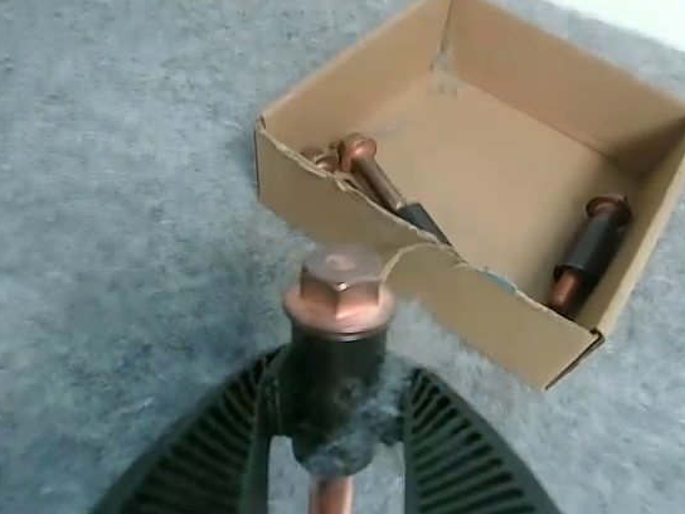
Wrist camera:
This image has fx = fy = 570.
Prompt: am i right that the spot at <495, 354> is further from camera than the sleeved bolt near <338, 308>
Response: Yep

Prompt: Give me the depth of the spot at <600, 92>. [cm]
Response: Approx. 28.8 centimetres

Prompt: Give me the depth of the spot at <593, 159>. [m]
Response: Approx. 0.307 metres

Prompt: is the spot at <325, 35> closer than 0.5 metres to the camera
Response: Yep

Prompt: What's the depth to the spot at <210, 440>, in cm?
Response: Approx. 9.4 centimetres

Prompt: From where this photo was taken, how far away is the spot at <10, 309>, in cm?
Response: Approx. 22.3 centimetres

